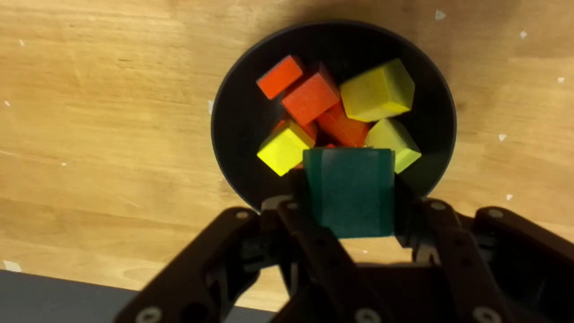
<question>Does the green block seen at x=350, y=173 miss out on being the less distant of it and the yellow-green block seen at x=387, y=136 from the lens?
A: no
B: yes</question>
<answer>A: no</answer>
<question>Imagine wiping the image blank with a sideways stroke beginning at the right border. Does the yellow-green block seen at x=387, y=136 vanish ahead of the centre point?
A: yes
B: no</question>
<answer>A: yes</answer>
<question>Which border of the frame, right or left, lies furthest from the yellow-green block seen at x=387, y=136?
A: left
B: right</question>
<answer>A: left</answer>
